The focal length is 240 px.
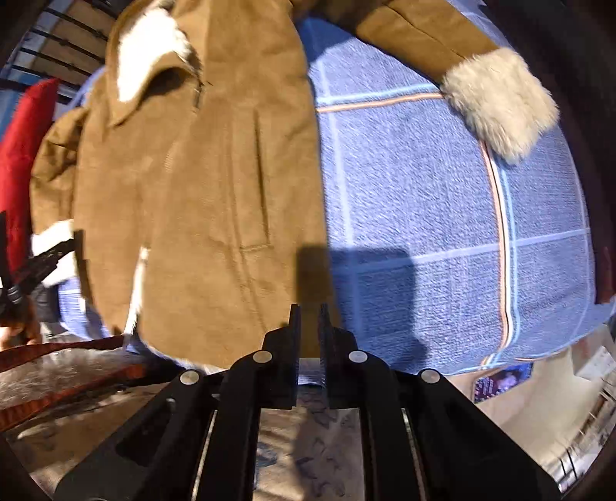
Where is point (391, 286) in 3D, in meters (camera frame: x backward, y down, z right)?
(-0.180, 0.026, 0.067)

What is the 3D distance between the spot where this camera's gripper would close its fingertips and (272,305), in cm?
4.0

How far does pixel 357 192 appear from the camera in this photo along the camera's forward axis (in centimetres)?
18.0

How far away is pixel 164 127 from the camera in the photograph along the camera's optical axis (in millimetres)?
183

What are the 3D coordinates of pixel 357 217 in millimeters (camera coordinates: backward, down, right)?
(-182, -28, 39)

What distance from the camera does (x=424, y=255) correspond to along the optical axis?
0.172 metres

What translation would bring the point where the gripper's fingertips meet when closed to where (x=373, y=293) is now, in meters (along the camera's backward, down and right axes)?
(-0.054, -0.005, 0.052)

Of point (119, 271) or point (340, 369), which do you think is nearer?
point (340, 369)

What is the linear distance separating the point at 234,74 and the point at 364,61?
123mm

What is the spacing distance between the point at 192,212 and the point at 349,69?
0.637 ft

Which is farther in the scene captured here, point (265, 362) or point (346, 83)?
point (346, 83)

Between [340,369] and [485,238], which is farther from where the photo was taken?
[485,238]

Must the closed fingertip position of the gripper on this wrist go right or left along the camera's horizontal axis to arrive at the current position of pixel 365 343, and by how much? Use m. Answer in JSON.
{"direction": "right", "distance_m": 0.048}

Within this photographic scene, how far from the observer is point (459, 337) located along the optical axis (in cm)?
16.8

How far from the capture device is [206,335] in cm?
17.3

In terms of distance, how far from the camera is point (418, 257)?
173mm

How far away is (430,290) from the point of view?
0.566 ft

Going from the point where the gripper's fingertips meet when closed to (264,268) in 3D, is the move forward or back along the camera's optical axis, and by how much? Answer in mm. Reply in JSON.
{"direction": "forward", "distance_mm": 34}

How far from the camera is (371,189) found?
0.177m

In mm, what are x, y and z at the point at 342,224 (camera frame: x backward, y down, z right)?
(-185, -23, 28)

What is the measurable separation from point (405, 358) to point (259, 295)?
13.5 cm

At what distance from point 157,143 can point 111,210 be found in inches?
3.60

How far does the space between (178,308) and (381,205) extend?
7.39 inches

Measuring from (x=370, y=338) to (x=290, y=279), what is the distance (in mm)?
88

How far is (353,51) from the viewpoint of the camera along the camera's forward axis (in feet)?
0.552
